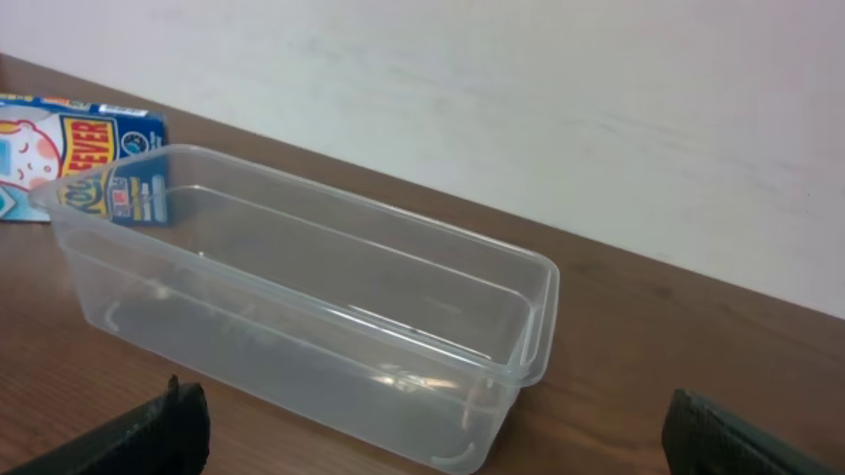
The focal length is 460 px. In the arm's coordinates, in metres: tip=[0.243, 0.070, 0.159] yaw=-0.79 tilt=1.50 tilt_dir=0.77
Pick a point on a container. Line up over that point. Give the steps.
Container: at (335, 347)
Spot straight below the gripper: below the image
Gap right in the image ≈ -0.042 m
Gap up in the image ≈ 0.127 m
Image right, in the arm's axes = (cos(yaw), sin(yaw)) = (cos(-0.79), sin(-0.79)) = (0.704, -0.710)
Image up, in the arm's axes = (-sin(yaw), cos(yaw)) = (0.710, 0.704)
Move = gap right × image right + gap up × image up = -0.042 × (0.704, -0.710) + 0.127 × (0.710, 0.704) = (0.061, 0.119) m
Target = tip + move = (0.243, 0.070) + (0.061, 0.119) = (0.304, 0.189) m
Distance to move = √(0.061² + 0.119²) = 0.134 m
Lined up already (within 0.02 m)? 0.134 ≥ 0.02, so no
